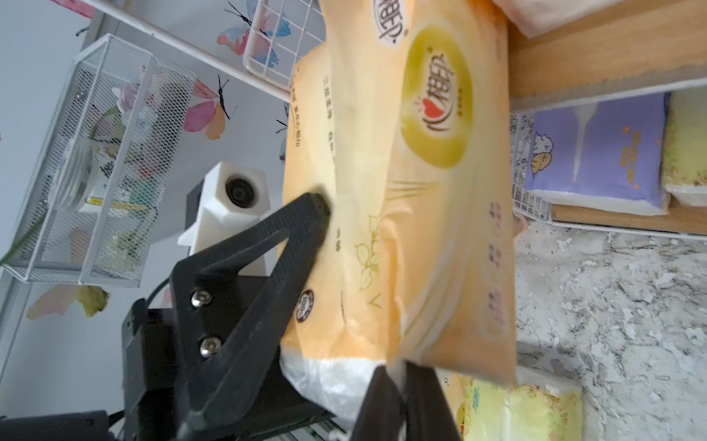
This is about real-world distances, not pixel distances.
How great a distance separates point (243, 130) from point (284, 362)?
0.633 m

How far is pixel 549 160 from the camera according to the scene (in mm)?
284

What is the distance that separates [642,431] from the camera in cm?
27.1

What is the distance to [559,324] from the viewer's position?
33.0 cm

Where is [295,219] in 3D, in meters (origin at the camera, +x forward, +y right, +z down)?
(0.140, -0.020, -0.001)

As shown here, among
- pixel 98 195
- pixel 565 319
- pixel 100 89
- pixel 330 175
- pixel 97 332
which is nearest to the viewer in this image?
pixel 330 175

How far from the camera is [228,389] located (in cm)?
12.7

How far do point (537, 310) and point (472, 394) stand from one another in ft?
0.317

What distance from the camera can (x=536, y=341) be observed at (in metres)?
0.345

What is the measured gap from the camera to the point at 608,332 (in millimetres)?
297

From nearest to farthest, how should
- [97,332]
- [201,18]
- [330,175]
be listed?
[330,175] < [97,332] < [201,18]

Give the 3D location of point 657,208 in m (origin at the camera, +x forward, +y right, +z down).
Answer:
(0.242, 0.221, -0.008)

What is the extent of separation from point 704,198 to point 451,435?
272mm

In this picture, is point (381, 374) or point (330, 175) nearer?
point (381, 374)

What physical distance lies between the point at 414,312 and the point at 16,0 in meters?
0.703

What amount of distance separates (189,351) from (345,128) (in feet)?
0.308

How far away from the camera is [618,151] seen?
0.803ft

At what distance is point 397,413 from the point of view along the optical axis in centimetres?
7.9

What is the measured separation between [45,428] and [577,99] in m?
0.241

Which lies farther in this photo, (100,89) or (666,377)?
(100,89)

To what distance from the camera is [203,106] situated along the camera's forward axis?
0.660 metres

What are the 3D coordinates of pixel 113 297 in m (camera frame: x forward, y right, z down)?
(0.606, -0.356, 0.104)

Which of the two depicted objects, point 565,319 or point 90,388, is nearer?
point 565,319
